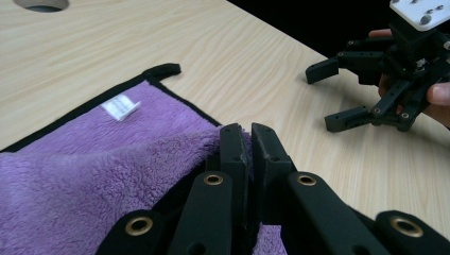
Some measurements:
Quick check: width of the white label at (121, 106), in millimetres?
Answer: 22 mm
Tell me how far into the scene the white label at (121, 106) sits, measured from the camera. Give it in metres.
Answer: 0.186 m
